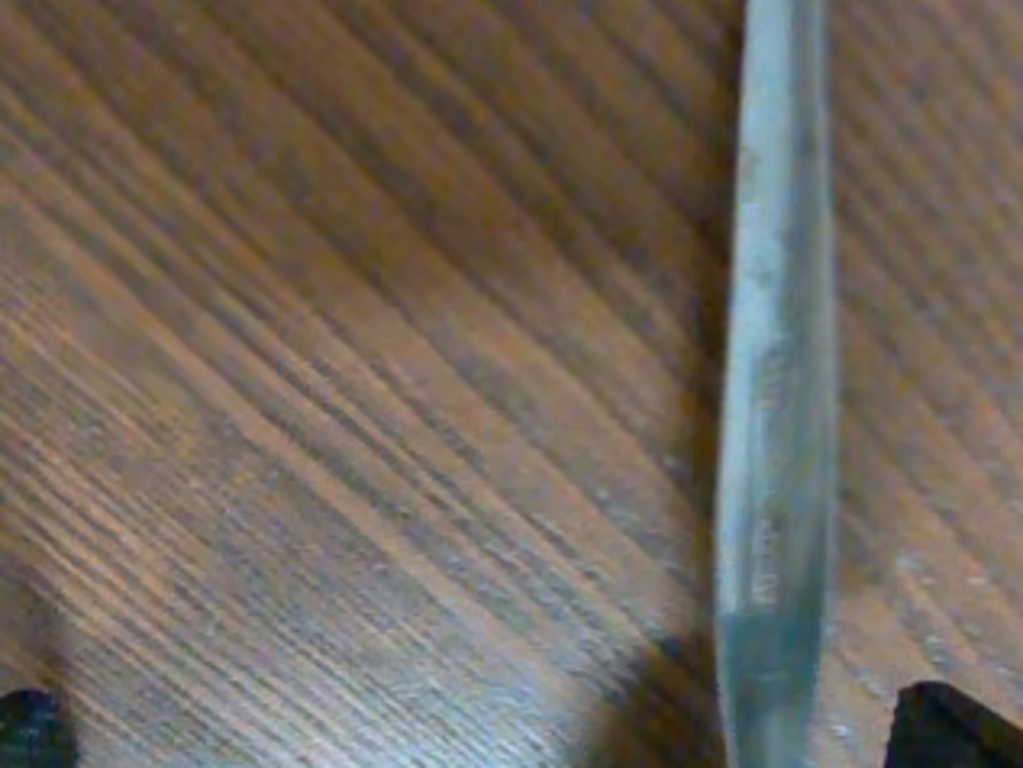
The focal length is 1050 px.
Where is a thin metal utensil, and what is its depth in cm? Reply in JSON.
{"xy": [776, 505], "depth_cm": 10.4}
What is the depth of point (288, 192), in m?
0.09
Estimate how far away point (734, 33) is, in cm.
9.3
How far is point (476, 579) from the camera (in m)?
0.10
